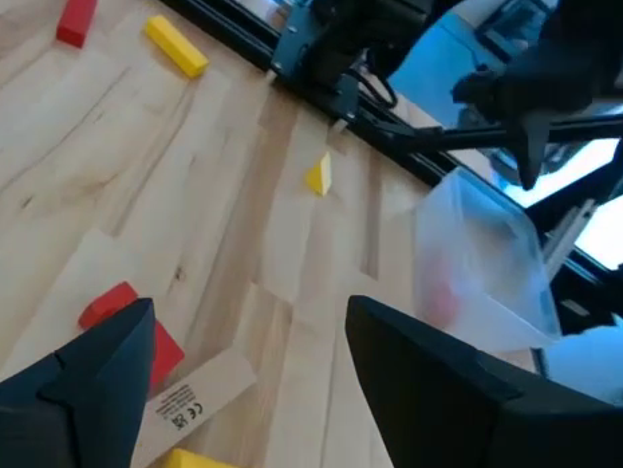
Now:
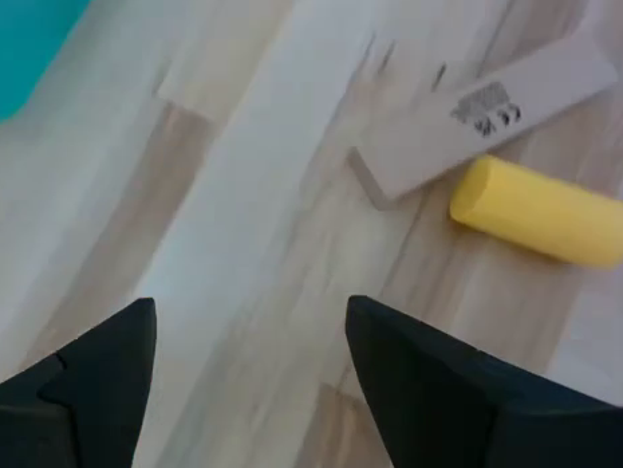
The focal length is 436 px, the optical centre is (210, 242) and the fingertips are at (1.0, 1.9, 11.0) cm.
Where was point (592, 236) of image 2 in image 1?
out of view
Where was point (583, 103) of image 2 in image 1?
[240, 396]
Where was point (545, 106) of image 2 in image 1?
[217, 403]
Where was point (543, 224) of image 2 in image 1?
out of view
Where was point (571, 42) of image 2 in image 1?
[230, 355]
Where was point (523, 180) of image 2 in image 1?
[202, 465]
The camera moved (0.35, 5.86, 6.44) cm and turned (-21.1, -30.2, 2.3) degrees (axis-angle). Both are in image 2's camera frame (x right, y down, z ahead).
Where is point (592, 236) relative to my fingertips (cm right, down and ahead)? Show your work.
Same point in image 1: out of view, so can't triangulate
Depth by eye ≈ 16.9 cm
Right of the camera ≈ 15.1 cm
Down from the camera ≈ -0.2 cm
From the fingertips = (right, down, depth) - fingertips = (15.1, -0.2, 16.9) - (1.0, 1.9, 11.0) = (14.1, -2.1, 5.9) cm
Between the fingers? no
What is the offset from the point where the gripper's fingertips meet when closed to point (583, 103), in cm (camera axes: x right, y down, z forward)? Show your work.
Same point in image 1: (240, 396)
Lens distortion: small
With the camera's turn undone = (240, 396) rotated by (21.1, 30.2, -2.3) degrees = (501, 232)
Disparity in y = 232 - 103 = 129 px
Pixels from centre = 232 - 242 = -10 px
Depth = (focal length · move down - pixels from centre · move ahead) / disparity = (436 · 5.86 - (-10) · 6.44) / 129 = (2554.96 - (-64.4)) / 129 = 2619.36 / 129 = 20.3 cm
Right of the camera ≈ 17.7 cm
Down from the camera ≈ -6.5 cm
From the fingertips = (right, down, depth) - fingertips = (17.7, -6.5, 20.3) - (1.0, 1.9, 11.0) = (16.7, -8.4, 9.3) cm
Between the fingers? no
